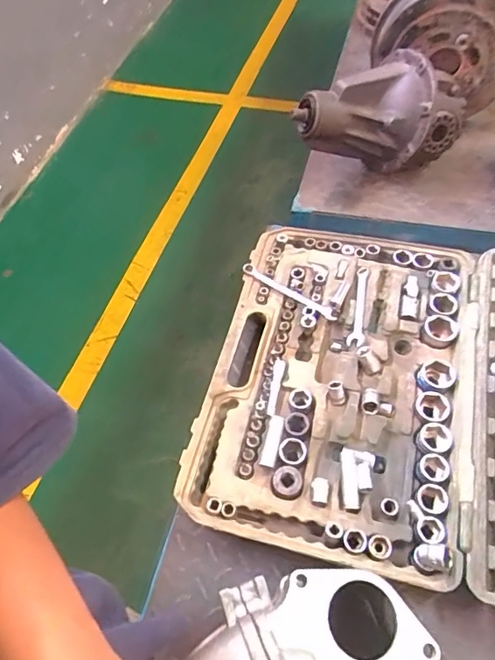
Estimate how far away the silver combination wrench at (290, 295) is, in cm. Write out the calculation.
Edge pixels: (243, 266), (337, 318)
Real size across the view ≈ 15.9 cm
Size in pixels = √((337 - 243)² + (318 - 266)²) = 107 px
Focal length ≈ 480 px
Depth = focal length × real size / size in pixels = 480 × 15.9 / 107 = 71.3 cm
